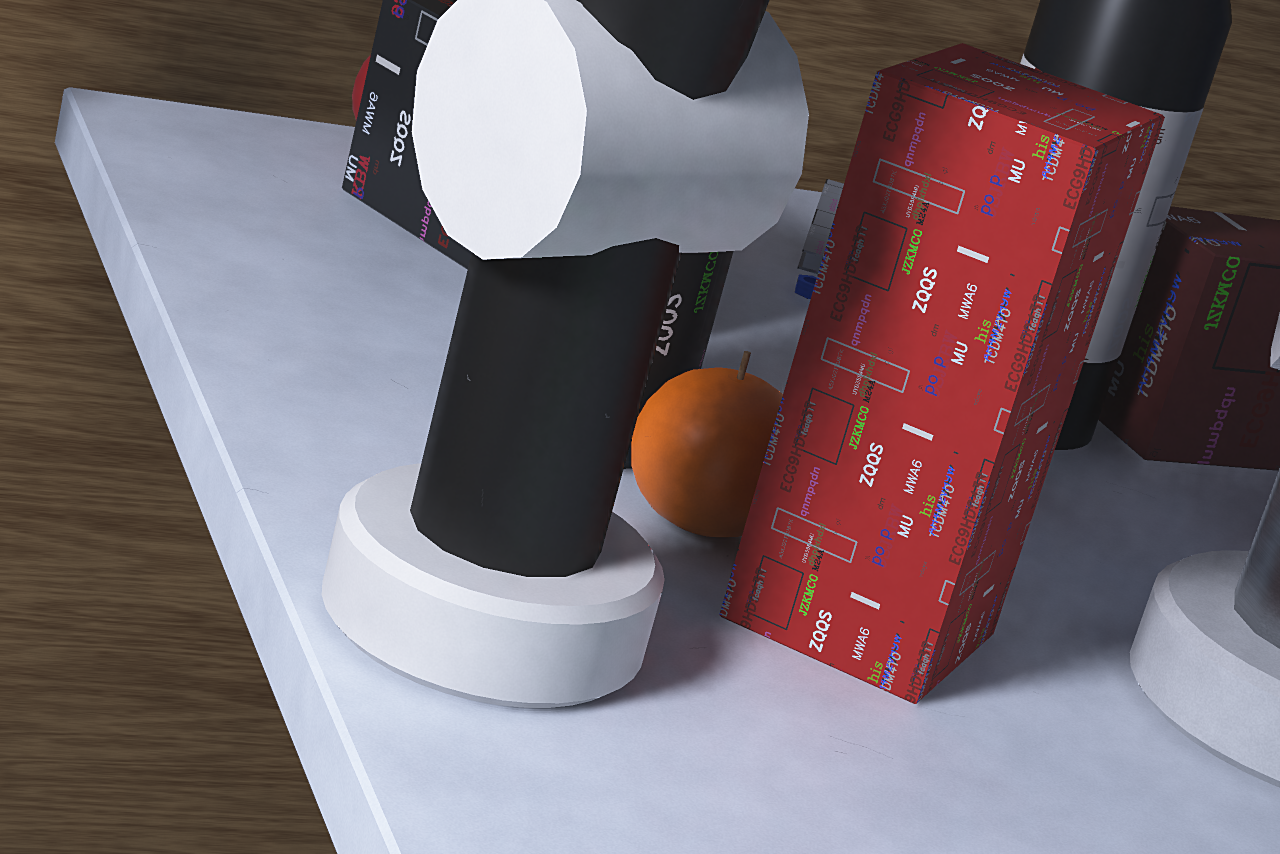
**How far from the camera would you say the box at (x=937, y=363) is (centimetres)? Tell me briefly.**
Approximately 86.3 cm.

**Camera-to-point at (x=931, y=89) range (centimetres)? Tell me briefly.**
Roughly 84.3 cm.

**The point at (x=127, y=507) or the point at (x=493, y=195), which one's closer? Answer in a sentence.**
Pretty sure it's the point at (x=493, y=195).

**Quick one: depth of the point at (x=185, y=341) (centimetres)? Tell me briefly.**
Close to 102.4 cm.

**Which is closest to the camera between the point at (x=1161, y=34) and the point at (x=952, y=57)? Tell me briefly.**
the point at (x=952, y=57)

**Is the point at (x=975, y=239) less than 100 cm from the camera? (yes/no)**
Yes.

